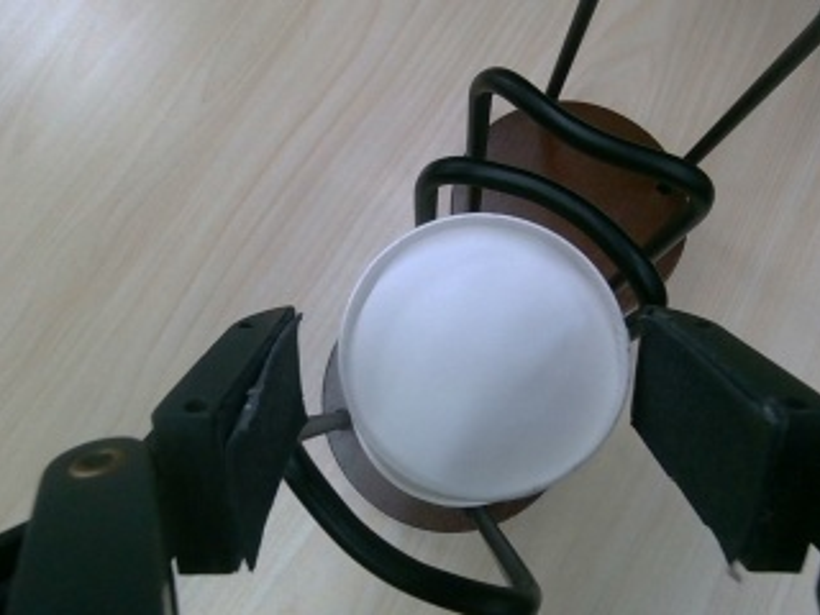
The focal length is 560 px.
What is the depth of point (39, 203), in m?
0.27
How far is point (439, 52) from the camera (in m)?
0.28
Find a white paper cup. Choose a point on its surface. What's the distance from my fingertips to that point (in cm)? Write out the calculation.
Where the fingertips would meet: pixel (463, 344), depth ≈ 11.4 cm
White paper cup: pixel (485, 362), depth ≈ 11.2 cm
Ahead = object depth − fingertip depth = 11.2 − 11.4 = -0.2 cm
Right of the fingertips ≈ 0.5 cm
Down from the fingertips ≈ 0.4 cm
Total distance = √(ahead² + right² + down²) = √((-0.2)² + 0.5² + 0.4²) = 0.7 cm
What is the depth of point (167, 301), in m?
0.26
